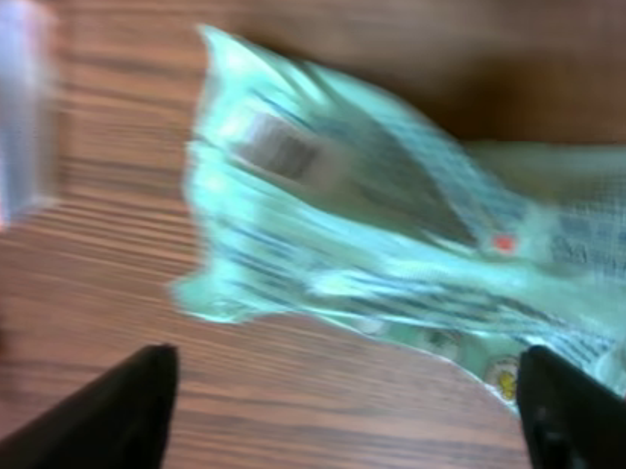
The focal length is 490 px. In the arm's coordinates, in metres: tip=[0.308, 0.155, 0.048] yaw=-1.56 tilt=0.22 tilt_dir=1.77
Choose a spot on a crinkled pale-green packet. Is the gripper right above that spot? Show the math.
Crinkled pale-green packet: at (480, 249)
Spot straight below the gripper: (381, 254)
Gap right in the image ≈ 0.026 m
Gap up in the image ≈ 0.005 m
Image right, in the arm's axes = (cos(yaw), sin(yaw)) = (cos(-1.56), sin(-1.56)) = (0.011, -1.000)
Image up, in the arm's axes = (-sin(yaw), cos(yaw)) = (1.000, 0.011)
Move = gap right · image right + gap up · image up = 0.026 · (0.011, -1.000) + 0.005 · (1.000, 0.011) = (0.005, -0.026) m
Target = tip + move = (0.308, 0.155) + (0.005, -0.026) = (0.313, 0.129) m
Distance to move = √(0.005² + (-0.026)²) = 0.026 m
Lined up (within 0.02 m)? 0.026 ≥ 0.02, so no
